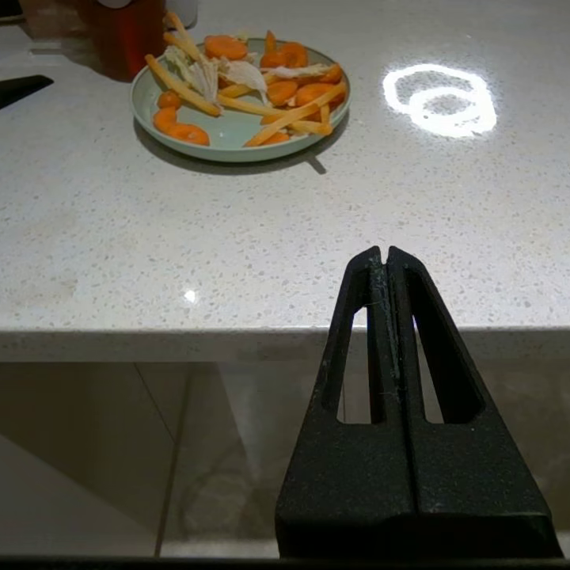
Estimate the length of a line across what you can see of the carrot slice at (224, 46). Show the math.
True span ≈ 4.0 cm
Opposite edges: (203, 44), (247, 50)
Apparent span = √((247 - 203)² + (50 - 44)²) = 44 px
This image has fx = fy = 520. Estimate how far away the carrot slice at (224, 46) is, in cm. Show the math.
Depth = focal length × true span / apparent span = 520 × 4.0 / 44 = 47.3 cm
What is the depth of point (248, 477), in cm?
111.8
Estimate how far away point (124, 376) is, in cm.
78.5
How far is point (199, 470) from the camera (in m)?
1.13
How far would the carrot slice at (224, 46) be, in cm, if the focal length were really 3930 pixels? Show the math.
Depth = focal length × true span / apparent span = 3930 × 4.0 / 44 = 357.3 cm
